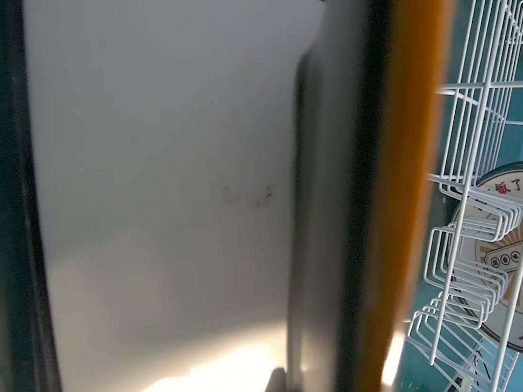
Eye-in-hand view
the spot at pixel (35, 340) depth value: 5.0 inches
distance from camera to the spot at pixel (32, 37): 4.2 inches
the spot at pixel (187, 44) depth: 5.2 inches
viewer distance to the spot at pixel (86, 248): 5.0 inches
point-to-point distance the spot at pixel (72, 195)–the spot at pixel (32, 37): 1.8 inches
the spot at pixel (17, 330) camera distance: 4.9 inches
